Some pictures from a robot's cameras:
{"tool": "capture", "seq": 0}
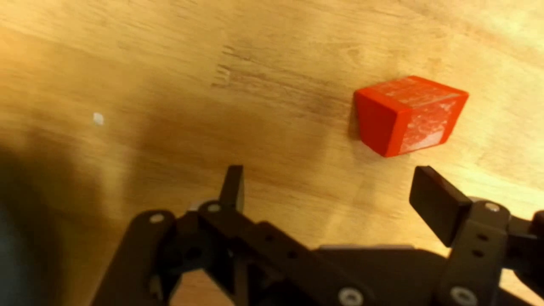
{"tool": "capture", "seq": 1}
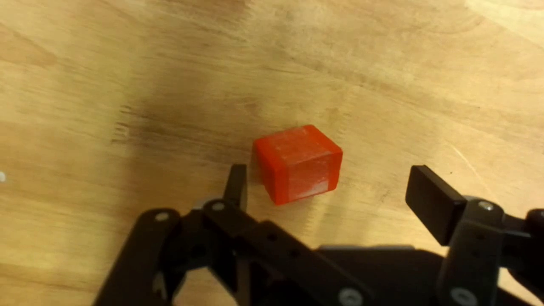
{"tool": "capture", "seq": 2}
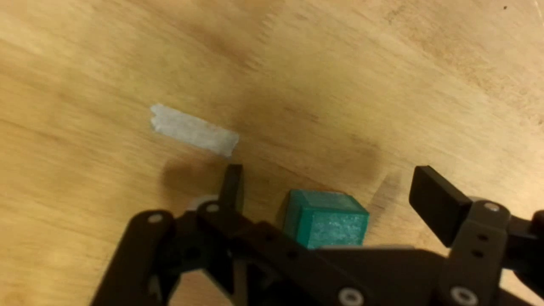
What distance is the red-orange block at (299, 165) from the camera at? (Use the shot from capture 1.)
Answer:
Somewhere near 16.4 centimetres.
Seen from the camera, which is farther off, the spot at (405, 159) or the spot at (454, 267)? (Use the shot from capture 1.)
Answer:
The spot at (405, 159) lies farther out.
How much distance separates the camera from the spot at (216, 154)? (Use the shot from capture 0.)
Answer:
Somewhere near 16.6 centimetres.
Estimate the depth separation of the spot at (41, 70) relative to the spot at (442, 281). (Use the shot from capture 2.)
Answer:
6.2 centimetres behind.
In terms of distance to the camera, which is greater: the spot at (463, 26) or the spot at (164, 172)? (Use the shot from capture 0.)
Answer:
My answer is the spot at (463, 26).
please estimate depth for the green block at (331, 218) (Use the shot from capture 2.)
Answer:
It's 14.8 centimetres away.
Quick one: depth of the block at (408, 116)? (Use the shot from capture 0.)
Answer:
14.9 centimetres, roughly.
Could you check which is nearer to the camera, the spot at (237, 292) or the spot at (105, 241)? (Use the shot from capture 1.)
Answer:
The spot at (237, 292) sits closer.
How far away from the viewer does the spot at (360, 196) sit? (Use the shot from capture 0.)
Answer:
Depth: 19.2 centimetres.
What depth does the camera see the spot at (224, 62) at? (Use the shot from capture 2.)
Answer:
Depth: 14.5 centimetres.
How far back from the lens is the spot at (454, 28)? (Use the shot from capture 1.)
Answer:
That's 22.2 centimetres.
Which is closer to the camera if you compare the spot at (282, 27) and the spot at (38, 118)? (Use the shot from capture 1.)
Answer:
The nearer one is the spot at (38, 118).
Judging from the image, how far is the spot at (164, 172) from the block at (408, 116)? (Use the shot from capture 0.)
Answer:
Looks like 12.5 centimetres.
